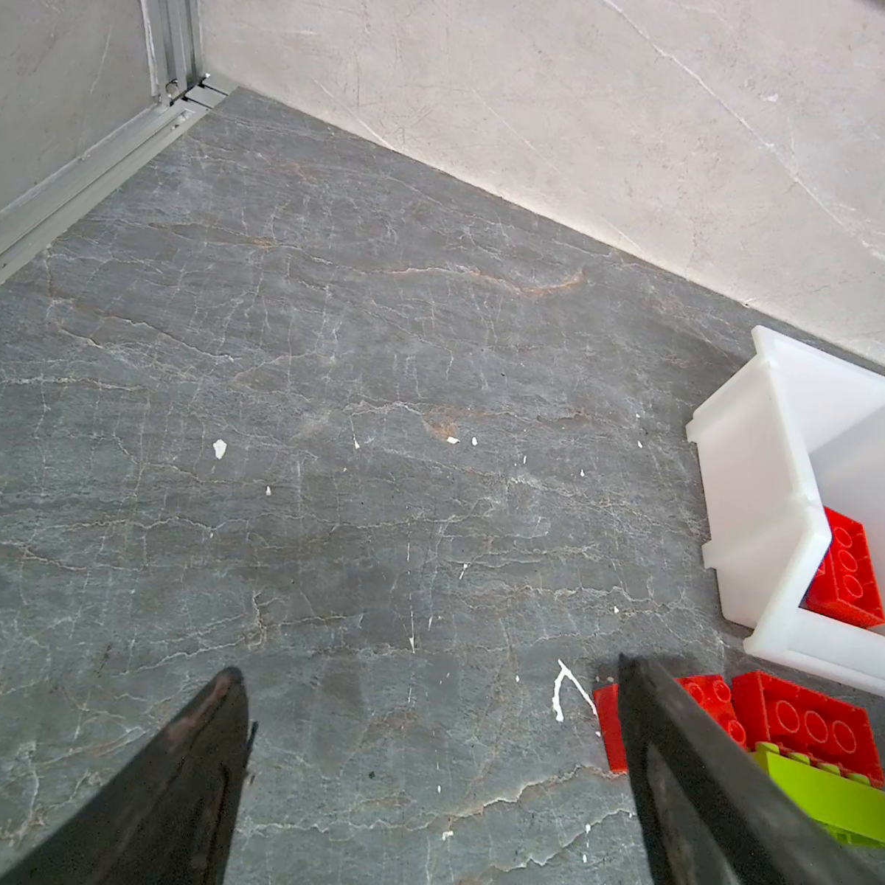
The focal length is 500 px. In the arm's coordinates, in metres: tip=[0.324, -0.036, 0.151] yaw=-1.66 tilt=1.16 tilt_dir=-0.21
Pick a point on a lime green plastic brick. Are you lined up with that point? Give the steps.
Lime green plastic brick: pixel (847, 806)
Going straight down, the gripper lands at: (342, 780)
Error right in the image ≈ 0.218 m
Error up in the image ≈ -0.008 m
Image right, in the arm's axes = (cos(yaw), sin(yaw)) = (cos(-1.66), sin(-1.66)) = (-0.089, -0.996)
Image up, in the arm's axes = (-sin(yaw), cos(yaw)) = (0.996, -0.089)
Move = error right × image right + error up × image up = 0.218 × (-0.089, -0.996) + (-0.008) × (0.996, -0.089) = (-0.027, -0.216) m
New position = tip + move = (0.324, -0.036) + (-0.027, -0.216) = (0.297, -0.252) m
Length of the move = √((-0.027)² + (-0.216)²) = 0.218 m
Lined up (within 0.02 m)? 0.218 ≥ 0.02, so no
